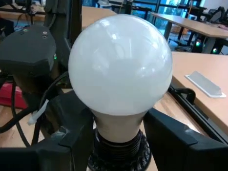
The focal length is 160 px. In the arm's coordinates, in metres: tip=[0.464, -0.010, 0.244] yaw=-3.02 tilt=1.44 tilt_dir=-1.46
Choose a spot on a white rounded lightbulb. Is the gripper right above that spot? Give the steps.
White rounded lightbulb: pixel (121, 73)
Where the gripper would land: (124, 113)
Error right in the image ≈ -0.009 m
Error up in the image ≈ -0.021 m (measured in the arm's xy plane; from this camera angle, the point appears above the landing spot)
Image right, in the arm's axes = (cos(yaw), sin(yaw)) = (cos(-3.02), sin(-3.02)) = (-0.993, -0.121)
Image up, in the arm's axes = (-sin(yaw), cos(yaw)) = (0.121, -0.993)
Move = error right × image right + error up × image up = -0.009 × (-0.993, -0.121) + (-0.021) × (0.121, -0.993) = (0.006, 0.022) m
New position = tip + move = (0.464, -0.010) + (0.006, 0.022) = (0.470, 0.012) m
Distance to move = √(0.006² + 0.022²) = 0.023 m
Lined up (within 0.02 m)? 0.023 ≥ 0.02, so no
